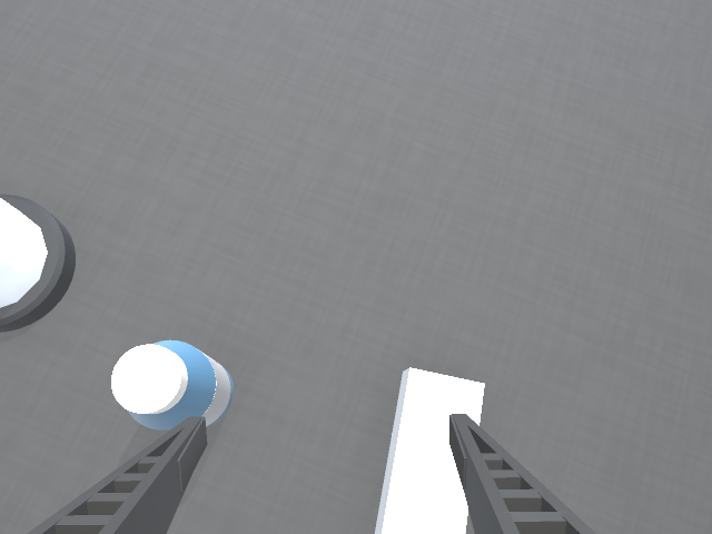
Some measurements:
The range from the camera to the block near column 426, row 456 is 32.7 cm.
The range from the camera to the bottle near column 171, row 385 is 23.9 cm.
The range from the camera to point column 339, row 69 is 42.8 cm.
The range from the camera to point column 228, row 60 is 42.2 cm.
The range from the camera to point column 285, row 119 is 41.2 cm.
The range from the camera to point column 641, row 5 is 47.1 cm.
